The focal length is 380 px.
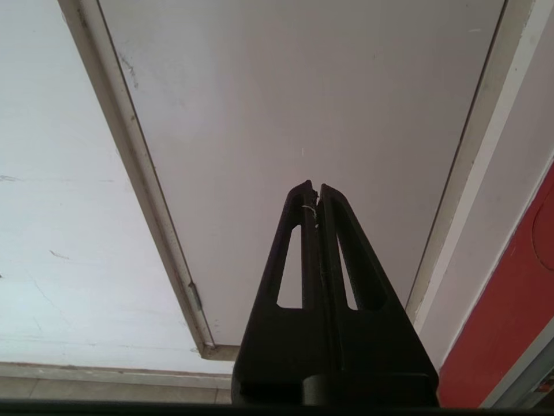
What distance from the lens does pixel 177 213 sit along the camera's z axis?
2.361 feet

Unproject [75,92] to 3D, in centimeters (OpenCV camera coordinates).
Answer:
(-28.6, -16.5, 53.3)

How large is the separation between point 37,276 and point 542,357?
1.008 meters

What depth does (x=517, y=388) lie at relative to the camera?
0.636 metres

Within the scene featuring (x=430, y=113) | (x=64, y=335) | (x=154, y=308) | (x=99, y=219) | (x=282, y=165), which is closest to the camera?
(x=430, y=113)

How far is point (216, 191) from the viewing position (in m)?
0.675

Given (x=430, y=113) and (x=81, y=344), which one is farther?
(x=81, y=344)

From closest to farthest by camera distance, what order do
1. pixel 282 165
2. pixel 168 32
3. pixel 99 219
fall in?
pixel 168 32
pixel 282 165
pixel 99 219

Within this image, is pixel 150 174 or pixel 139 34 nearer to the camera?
pixel 139 34

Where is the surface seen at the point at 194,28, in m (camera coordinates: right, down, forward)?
(-0.107, -0.234, 0.488)

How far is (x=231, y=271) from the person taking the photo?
2.725 ft

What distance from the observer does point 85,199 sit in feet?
2.218

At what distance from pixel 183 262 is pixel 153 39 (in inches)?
18.56

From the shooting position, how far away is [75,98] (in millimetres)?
540

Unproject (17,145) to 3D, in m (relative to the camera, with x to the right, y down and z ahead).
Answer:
(-0.421, -0.101, 0.607)

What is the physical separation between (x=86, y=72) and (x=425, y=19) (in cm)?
45.0

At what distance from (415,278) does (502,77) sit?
446 millimetres

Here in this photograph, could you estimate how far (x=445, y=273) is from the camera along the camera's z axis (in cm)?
72.5

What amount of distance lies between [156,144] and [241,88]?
17.9 cm

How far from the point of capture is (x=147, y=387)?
1.190 metres

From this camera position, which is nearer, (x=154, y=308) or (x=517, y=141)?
(x=517, y=141)

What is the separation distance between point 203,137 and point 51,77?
0.224 m

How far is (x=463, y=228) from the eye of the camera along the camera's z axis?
0.645 metres
